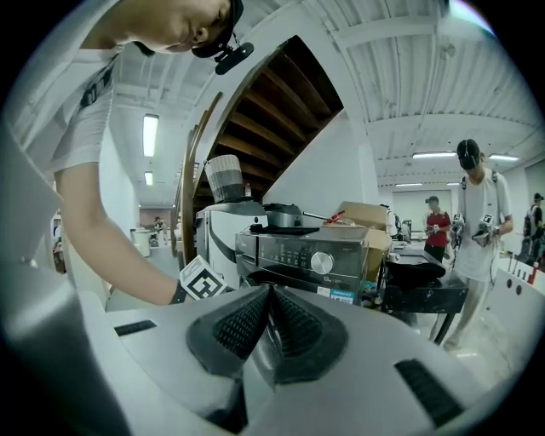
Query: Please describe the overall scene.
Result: A wide-angle view from a gripper shows its dark, ridged fingers in the foreground, with a person in a cap leaning in at the left. Behind the gripper are an appliance with a round dial, a cardboard box and other items, beneath a sloping structure with wooden steps. Other people stand on the right side of the bright white room.
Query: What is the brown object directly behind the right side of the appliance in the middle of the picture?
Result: It is an open cardboard box.
Query: How far is it from the spot at (x=278, y=216) over to the machine at (x=298, y=251)? In metres, please. Reply in plain English.
Result: They're about 1.20 m apart.
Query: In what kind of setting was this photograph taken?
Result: It was taken indoors, in a large, brightly lit room with white walls and a white ceiling.
Query: How far away does the spot at (x=278, y=216) sit from the point where this was shot? In metres, please. Reply in plain English.
Result: It's roughly 1.61 m from the lens.
Query: How much larger is the depth of the spot at (x=215, y=192) than that of the machine at (x=298, y=251)? In metres, please. Reply in plain English.
Result: Looks like 0.80 m.
